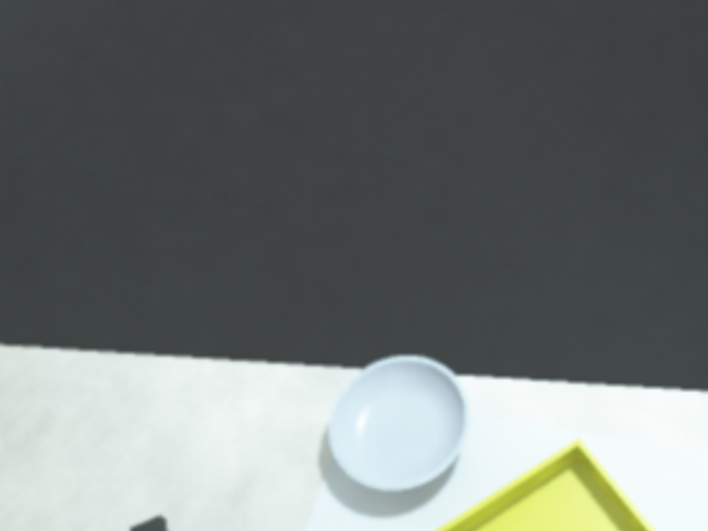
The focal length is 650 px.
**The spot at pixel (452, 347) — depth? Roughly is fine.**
1.6 meters.

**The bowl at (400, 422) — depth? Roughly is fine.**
0.4 meters.

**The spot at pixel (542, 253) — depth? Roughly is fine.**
1.7 meters.

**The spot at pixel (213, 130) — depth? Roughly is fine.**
2.5 meters.

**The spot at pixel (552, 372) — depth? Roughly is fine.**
1.4 meters.

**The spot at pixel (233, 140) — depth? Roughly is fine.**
2.4 meters.

